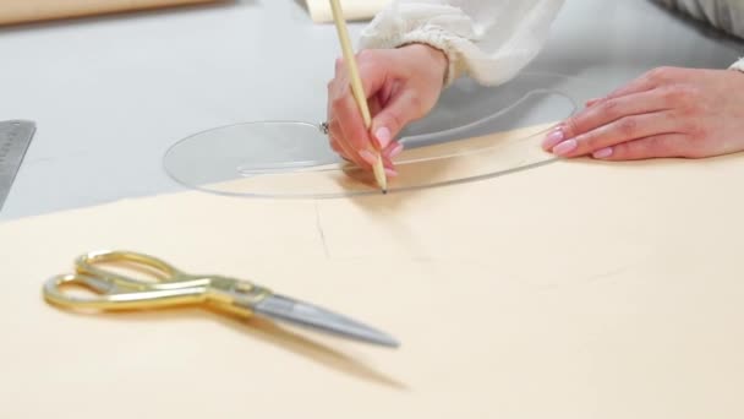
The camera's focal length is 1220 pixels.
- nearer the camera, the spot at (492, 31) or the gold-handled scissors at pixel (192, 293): gold-handled scissors at pixel (192, 293)
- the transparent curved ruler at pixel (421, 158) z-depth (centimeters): 84
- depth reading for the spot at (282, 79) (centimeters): 100
